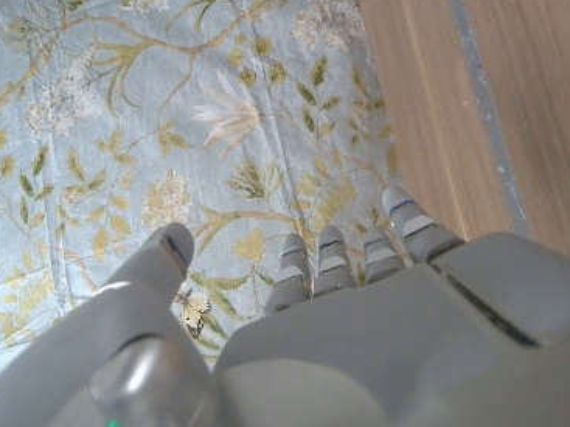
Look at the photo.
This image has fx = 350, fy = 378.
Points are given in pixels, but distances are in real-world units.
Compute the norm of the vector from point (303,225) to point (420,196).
Around 158 mm
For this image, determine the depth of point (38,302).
Around 481 mm
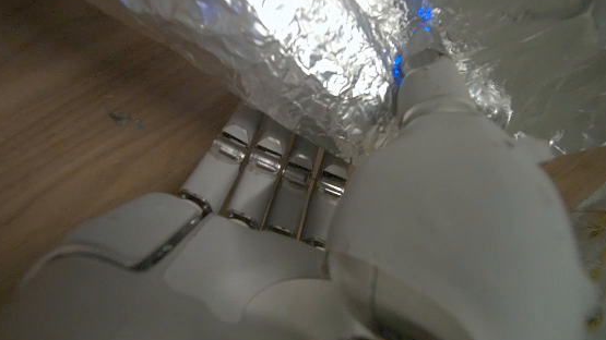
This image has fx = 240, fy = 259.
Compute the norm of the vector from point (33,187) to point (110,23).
Around 132 mm
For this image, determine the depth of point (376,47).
Around 94 mm
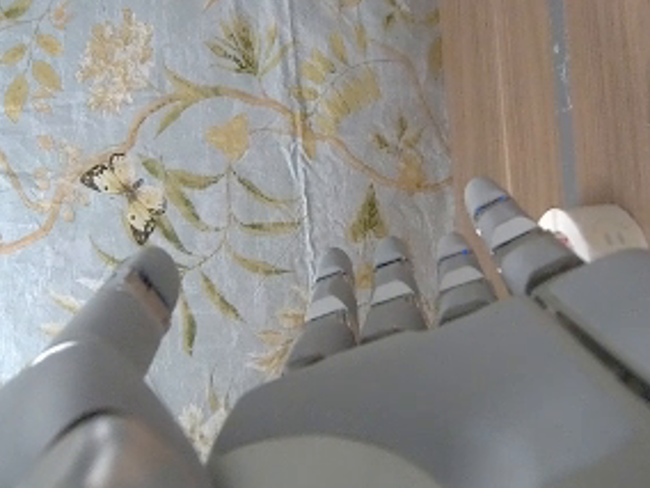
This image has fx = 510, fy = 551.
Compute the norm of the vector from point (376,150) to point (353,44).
Around 104 mm
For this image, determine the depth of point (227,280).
Around 497 mm
